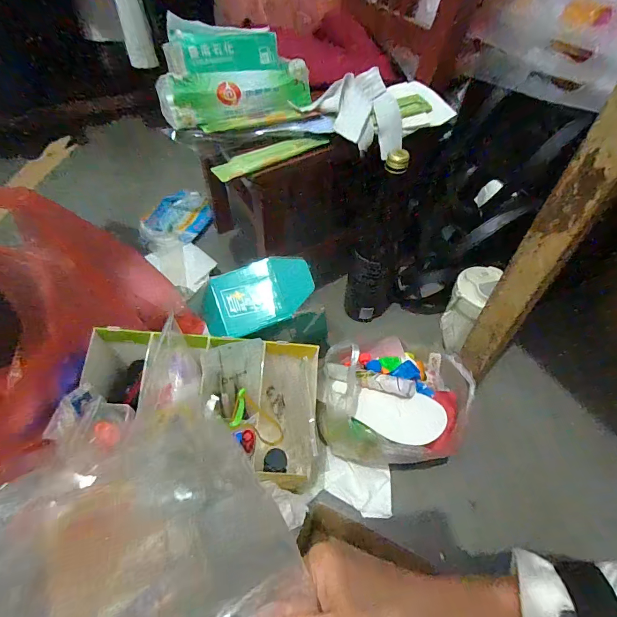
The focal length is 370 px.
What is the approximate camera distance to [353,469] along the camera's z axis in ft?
1.69

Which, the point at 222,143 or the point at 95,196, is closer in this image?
the point at 222,143

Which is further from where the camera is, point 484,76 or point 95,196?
point 95,196

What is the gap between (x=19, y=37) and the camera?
0.86 m

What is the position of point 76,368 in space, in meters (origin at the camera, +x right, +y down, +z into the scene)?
(-0.277, 0.071, 0.440)

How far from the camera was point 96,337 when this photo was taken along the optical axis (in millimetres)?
445

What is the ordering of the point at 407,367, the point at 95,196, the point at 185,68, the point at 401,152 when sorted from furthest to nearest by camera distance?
1. the point at 95,196
2. the point at 407,367
3. the point at 401,152
4. the point at 185,68

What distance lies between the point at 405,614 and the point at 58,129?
4.105 feet

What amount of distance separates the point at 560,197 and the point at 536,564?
303mm

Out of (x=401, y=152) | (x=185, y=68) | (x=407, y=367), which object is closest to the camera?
(x=185, y=68)

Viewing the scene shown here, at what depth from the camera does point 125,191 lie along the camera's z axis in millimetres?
1123

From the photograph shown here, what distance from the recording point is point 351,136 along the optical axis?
0.44m

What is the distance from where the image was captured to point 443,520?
501 millimetres

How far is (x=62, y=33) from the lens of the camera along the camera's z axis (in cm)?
89.5

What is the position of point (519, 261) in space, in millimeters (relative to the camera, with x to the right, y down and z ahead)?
(237, -52, 415)

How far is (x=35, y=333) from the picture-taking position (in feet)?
1.30

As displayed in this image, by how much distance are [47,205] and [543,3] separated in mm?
628

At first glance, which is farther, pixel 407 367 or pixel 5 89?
pixel 5 89

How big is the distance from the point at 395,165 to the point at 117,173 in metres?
0.96

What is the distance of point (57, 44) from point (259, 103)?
835 mm

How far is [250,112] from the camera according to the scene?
433 millimetres

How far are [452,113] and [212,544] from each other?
64.3 cm

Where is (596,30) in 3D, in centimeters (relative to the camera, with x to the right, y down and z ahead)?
(31.1, -30.0, 39.9)
